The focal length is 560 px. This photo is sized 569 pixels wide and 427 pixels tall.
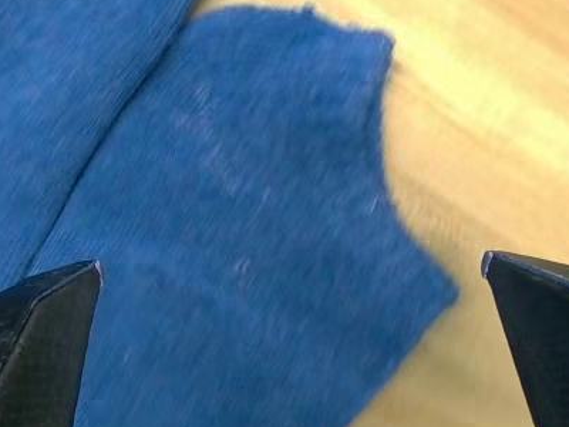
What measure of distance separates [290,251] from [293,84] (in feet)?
0.151

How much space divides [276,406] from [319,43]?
0.101m

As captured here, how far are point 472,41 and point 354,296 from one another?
0.272ft

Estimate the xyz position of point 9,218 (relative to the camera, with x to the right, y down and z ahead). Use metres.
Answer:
(-0.073, 0.001, 0.142)

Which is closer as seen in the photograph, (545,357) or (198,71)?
(545,357)

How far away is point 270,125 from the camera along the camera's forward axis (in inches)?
6.07

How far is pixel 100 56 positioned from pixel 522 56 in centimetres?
12.2

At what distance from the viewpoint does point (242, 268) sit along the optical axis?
151mm

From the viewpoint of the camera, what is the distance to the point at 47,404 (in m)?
0.075

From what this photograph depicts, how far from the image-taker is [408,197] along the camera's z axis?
0.534ft

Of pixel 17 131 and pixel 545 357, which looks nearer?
pixel 545 357

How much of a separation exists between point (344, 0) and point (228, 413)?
0.398 feet

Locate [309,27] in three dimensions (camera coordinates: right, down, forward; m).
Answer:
(0.007, -0.053, 0.160)

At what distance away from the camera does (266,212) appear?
153 millimetres

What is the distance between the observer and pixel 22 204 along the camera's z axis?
0.142 m

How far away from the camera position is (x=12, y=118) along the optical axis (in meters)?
0.144

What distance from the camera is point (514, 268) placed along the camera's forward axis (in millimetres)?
99

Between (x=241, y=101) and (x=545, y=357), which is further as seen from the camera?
(x=241, y=101)

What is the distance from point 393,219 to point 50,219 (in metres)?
0.093

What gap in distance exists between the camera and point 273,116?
0.154 metres

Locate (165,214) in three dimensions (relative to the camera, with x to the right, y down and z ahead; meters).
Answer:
(-0.033, 0.000, 0.150)
